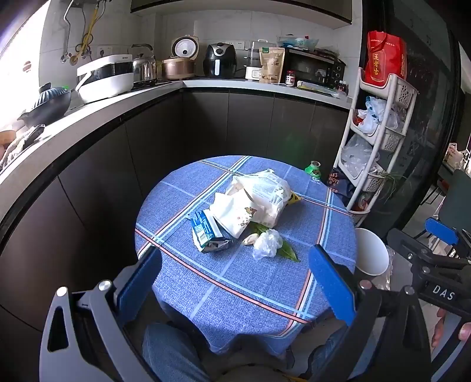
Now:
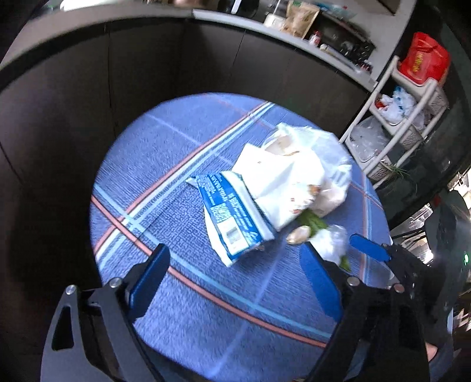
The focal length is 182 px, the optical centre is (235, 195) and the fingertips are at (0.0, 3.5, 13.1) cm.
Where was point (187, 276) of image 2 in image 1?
[184, 261]
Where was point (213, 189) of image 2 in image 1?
[196, 218]
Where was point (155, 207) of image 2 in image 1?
[169, 231]
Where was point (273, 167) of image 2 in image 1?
[224, 202]
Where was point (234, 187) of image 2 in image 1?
[206, 216]
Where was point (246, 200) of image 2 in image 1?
[211, 221]
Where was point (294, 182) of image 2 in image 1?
[237, 208]
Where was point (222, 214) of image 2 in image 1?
[199, 229]
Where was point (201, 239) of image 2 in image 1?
[193, 244]
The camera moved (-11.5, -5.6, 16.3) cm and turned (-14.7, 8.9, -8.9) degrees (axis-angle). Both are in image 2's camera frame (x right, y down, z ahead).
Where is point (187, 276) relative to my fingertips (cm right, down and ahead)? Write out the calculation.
Match in image 1: (184, 261)
Lens distortion: small
With the camera's turn undone = (184, 261) rotated by (14.7, -8.9, 8.9) degrees = (149, 203)
Shift in y = 203 - 276 = -73 px
Pixels from centre = 203 - 195 = 8 px
Depth = (focal length * move down - pixels from centre * move ahead) / shift = (182 * (-5.6) - 8 * 16.3) / (-73) = (-1019.2 - 130.4) / (-73) = -1149.6 / (-73) = 15.7 cm
Right of the camera: about -4.7 cm
Down from the camera: about 7.8 cm
From the fingertips = (right, down, depth) - fingertips = (-4.7, 7.8, 15.7) - (0.0, 3.5, 13.1) = (-4.7, 4.3, 2.6) cm
Between the fingers? no
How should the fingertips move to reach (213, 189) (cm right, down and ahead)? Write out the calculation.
Match in image 1: (196, 218)
Lens distortion: small
With the camera's turn undone = (196, 218) rotated by (14.7, -8.9, 8.9) degrees = (165, 162)
Shift in x = 165 - 213 = -48 px
Pixels from centre = 165 - 235 = -70 px
Depth = (focal length * move right - pixels from centre * move ahead) / shift = (182 * (-11.5) - (-70) * 16.3) / (-48) = (-2093 - (-1141)) / (-48) = -952 / (-48) = 19.8 cm
Right of the camera = (x - centre x) * depth / focal length = (213 - 235) * 19.8 / 182 = -2.4 cm
Down from the camera = (y - centre y) * depth / focal length = (189 - 195) * 19.8 / 182 = -0.7 cm
From the fingertips = (right, down, depth) - fingertips = (-2.4, -0.7, 19.8) - (0.0, 3.5, 13.1) = (-2.4, -4.2, 6.7) cm
Between the fingers? no
